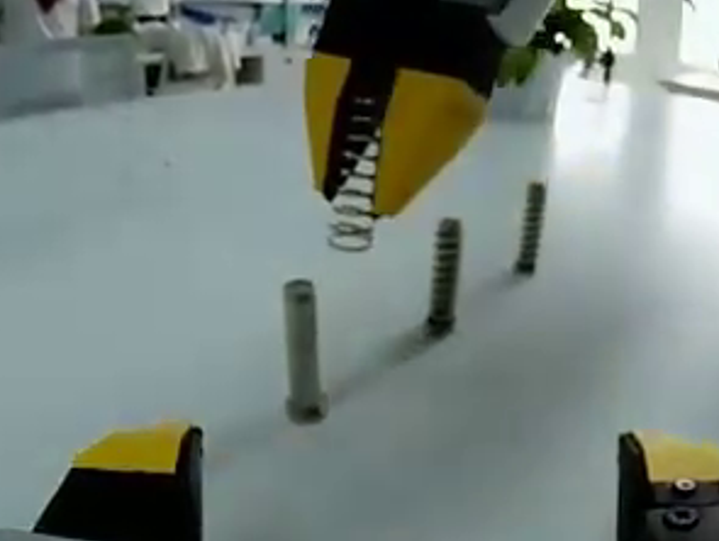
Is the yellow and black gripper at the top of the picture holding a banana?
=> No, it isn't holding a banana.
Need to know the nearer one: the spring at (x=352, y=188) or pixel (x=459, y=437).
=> The spring at (x=352, y=188)
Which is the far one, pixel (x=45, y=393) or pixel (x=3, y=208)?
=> Pixel (x=3, y=208)
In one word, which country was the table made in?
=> Unknown
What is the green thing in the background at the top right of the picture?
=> A leafy plant
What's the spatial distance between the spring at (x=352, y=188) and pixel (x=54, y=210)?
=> 0.367 m
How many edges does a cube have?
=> Twelve edges
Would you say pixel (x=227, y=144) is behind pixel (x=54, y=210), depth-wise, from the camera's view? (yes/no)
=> Yes
